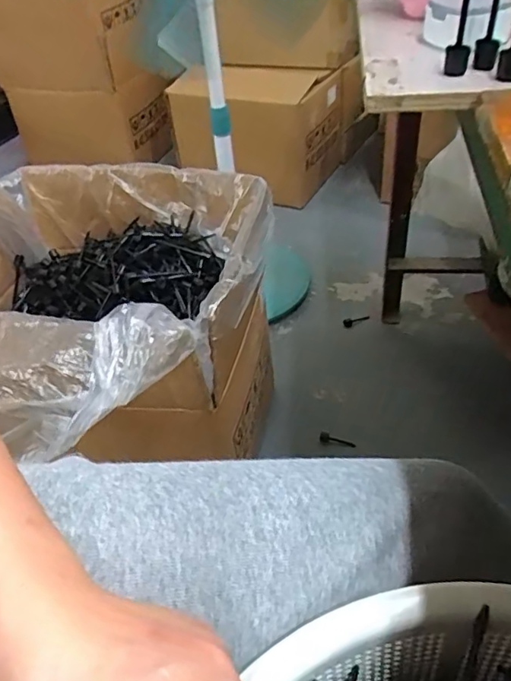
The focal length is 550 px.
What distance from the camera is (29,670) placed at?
0.193m

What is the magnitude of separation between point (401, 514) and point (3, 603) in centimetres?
22.1

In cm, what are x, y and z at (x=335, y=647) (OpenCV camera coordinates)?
(4.1, 15.6, 28.5)

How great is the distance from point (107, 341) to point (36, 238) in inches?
19.00

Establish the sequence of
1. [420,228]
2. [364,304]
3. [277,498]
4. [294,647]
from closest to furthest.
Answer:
[294,647] < [277,498] < [364,304] < [420,228]

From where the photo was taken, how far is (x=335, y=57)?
1.387 meters

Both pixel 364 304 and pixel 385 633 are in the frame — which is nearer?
pixel 385 633

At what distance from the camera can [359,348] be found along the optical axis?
1171 mm

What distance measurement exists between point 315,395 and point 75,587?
91.8 cm

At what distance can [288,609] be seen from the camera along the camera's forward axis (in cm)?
28.8

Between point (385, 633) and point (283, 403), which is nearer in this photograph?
point (385, 633)

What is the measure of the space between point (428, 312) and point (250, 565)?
104.8cm

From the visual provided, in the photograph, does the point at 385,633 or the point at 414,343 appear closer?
the point at 385,633

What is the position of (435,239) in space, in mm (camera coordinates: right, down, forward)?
(477, -270, 1467)

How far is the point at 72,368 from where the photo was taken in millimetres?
554

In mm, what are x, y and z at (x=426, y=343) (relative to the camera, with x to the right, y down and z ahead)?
(336, 5, 1095)

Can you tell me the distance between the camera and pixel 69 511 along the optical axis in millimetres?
283

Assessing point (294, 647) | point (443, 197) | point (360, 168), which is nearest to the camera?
point (294, 647)

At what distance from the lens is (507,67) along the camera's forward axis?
0.327m

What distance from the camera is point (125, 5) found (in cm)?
146.9

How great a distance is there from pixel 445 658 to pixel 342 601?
0.064m

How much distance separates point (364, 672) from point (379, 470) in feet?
0.374

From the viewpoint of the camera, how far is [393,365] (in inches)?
43.08
